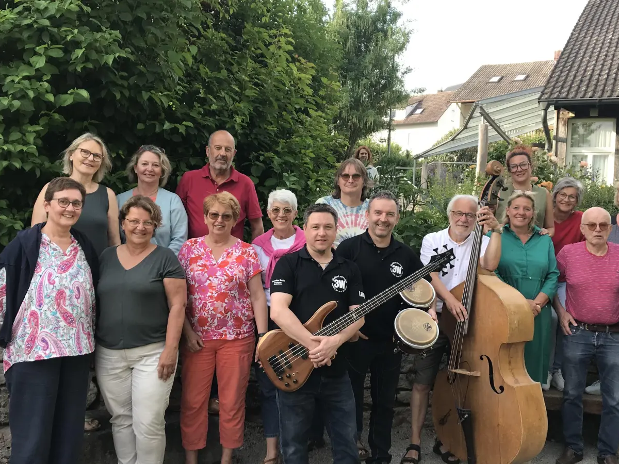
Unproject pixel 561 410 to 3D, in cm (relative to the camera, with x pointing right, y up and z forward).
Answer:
(181, -128, 383)

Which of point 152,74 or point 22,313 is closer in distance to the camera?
point 22,313

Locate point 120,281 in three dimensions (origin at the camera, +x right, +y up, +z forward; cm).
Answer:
(-104, -27, 304)

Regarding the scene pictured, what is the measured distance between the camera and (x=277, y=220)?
364cm

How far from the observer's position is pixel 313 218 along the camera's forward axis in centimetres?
303

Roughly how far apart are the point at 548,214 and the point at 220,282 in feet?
8.49

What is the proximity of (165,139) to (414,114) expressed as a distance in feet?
148

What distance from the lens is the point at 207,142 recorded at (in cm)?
474

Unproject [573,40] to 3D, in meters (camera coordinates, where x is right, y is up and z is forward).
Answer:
(7.02, 5.09, 14.20)

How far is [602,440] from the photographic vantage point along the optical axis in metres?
3.67

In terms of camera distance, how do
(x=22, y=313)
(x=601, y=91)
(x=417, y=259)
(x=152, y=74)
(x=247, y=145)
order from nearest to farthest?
(x=22, y=313) < (x=417, y=259) < (x=152, y=74) < (x=247, y=145) < (x=601, y=91)

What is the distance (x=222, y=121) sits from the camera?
15.8 ft

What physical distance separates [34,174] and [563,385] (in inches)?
160

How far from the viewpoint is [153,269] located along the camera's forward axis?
10.1 feet

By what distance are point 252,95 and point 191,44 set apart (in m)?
0.72

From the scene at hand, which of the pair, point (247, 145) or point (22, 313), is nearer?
point (22, 313)

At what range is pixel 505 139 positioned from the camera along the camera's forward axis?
1021cm

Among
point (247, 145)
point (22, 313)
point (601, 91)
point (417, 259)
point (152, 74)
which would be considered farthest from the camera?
point (601, 91)

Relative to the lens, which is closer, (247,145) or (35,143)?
(35,143)

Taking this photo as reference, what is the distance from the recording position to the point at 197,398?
337 centimetres

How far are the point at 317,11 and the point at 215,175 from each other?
49.4ft

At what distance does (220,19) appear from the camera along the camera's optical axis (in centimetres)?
582

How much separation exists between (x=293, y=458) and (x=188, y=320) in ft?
3.33
